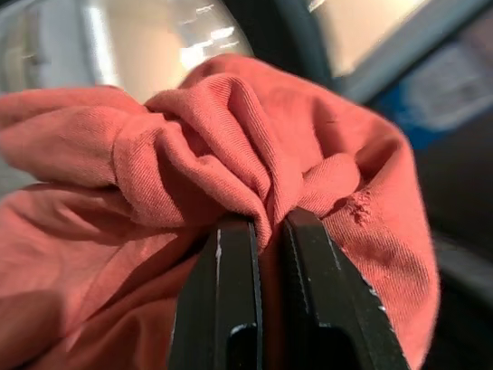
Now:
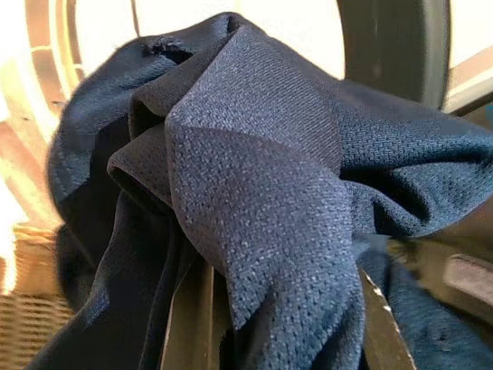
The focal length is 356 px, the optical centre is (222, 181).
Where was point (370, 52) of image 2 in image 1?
hidden
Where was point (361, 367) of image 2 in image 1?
on the gripper
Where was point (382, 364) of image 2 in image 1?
on the gripper
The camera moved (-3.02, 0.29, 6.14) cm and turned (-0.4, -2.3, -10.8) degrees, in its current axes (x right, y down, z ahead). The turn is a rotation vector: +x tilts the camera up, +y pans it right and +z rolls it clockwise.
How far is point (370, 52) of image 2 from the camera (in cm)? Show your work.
In image 1: hidden, so can't triangulate
Depth by eye: about 21.5 cm
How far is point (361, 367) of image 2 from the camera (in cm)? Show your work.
In image 1: it moves with the camera, so can't triangulate
Depth by eye: about 6.4 cm
